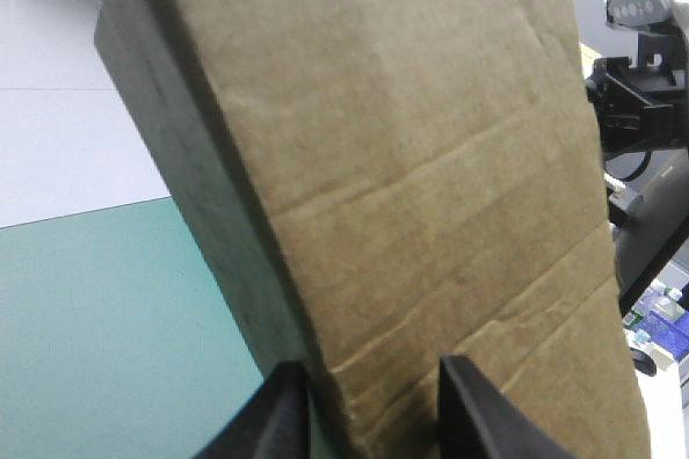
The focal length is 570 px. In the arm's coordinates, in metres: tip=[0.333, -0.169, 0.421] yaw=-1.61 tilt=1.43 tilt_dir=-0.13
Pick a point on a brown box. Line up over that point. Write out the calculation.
Brown box: pixel (379, 167)
Where the gripper would land: (374, 400)
Gap right in the picture ≈ -0.022 m
Gap up in the picture ≈ 0.016 m
Picture right, in the arm's axes = (cos(yaw), sin(yaw)) = (cos(-1.61), sin(-1.61)) = (-0.039, -0.999)
Picture up, in the arm's axes = (-sin(yaw), cos(yaw)) = (0.999, -0.039)
Move = gap right · picture right + gap up · picture up = -0.022 · (-0.039, -0.999) + 0.016 · (0.999, -0.039) = (0.017, 0.021) m
Target = tip + move = (0.333, -0.169) + (0.017, 0.021) = (0.350, -0.148) m
Length of the move = √(0.017² + 0.021²) = 0.027 m
Lined up already (within 0.02 m)? 0.027 ≥ 0.02, so no
